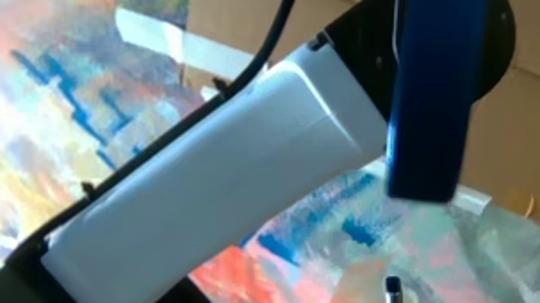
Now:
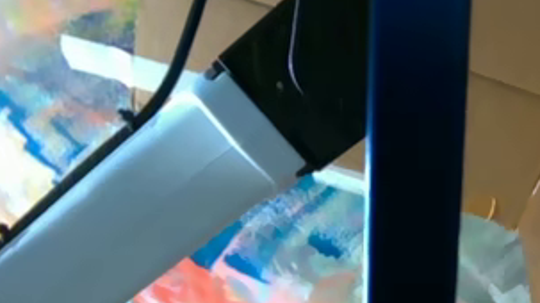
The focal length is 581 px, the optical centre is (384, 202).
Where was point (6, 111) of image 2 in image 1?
[57, 79]
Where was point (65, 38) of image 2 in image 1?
[119, 11]
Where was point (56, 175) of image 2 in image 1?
[100, 145]
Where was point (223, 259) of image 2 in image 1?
[257, 239]
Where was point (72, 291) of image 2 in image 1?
[147, 260]
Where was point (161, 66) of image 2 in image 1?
[211, 44]
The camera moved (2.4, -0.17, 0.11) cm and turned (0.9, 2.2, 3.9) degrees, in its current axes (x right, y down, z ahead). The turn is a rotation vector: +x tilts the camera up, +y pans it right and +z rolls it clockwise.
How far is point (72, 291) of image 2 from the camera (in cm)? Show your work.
Same point in image 1: (147, 260)
Lens distortion: small
With the camera's turn undone = (147, 260) rotated by (-0.9, -2.2, -3.9) degrees = (125, 287)
Parallax in x = 125 - 72 = 53 px
Pixels from centre = 125 - 384 = -259 px
Depth = (focal length × move right - pixels from centre × move ahead) / parallax = (581 × 2.4 - (-259) × 0.11) / 53 = (1394.4 - (-28.49)) / 53 = 1422.89 / 53 = 26.8 cm
